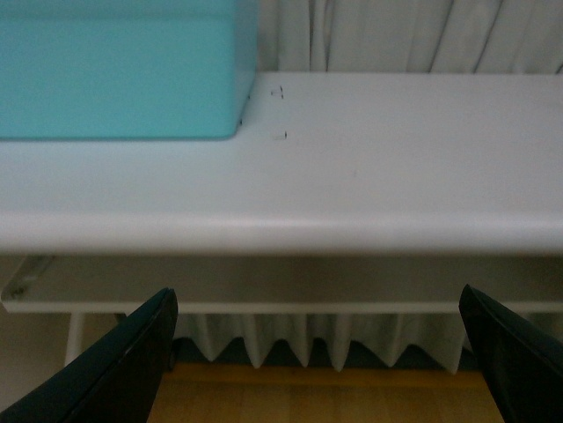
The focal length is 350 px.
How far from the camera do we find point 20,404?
0.060 meters

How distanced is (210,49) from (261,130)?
0.314ft

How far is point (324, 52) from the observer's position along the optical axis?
0.530 metres

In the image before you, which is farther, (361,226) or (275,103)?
(275,103)

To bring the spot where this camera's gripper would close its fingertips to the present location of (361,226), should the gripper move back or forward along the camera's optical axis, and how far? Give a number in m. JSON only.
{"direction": "forward", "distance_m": 0.138}

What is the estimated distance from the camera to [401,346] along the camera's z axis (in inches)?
34.18

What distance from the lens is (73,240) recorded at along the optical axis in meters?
0.230

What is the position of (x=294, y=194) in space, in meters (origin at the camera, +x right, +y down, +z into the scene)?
(0.010, -0.017, 0.265)

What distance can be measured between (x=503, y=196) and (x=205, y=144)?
25.9 cm

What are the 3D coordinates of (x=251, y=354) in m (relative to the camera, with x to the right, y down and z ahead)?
(-0.073, 0.336, 0.854)

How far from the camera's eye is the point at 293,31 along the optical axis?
525 mm

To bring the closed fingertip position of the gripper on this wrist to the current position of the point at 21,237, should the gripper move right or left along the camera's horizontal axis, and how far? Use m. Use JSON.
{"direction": "left", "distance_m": 0.181}

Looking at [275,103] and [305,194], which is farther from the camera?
[275,103]

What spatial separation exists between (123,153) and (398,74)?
468 millimetres

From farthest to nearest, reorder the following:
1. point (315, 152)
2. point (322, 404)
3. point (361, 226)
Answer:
1. point (322, 404)
2. point (315, 152)
3. point (361, 226)

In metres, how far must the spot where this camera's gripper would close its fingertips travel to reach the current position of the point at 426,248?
0.171

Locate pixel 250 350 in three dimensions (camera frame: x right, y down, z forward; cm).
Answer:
(-7.5, 32.3, 84.8)

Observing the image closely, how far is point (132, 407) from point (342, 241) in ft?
0.591

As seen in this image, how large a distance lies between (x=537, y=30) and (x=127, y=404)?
0.703 metres

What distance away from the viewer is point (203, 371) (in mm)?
865

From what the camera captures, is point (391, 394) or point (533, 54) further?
point (391, 394)

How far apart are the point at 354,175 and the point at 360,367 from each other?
717mm

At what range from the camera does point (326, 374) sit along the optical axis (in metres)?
0.858

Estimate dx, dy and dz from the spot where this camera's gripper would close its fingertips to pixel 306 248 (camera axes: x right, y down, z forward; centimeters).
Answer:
(0.8, 0.1, 13.8)

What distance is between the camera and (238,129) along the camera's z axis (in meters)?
0.366

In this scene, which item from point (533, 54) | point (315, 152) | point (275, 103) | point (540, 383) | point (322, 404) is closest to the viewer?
point (540, 383)

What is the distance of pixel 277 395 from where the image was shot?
831 mm
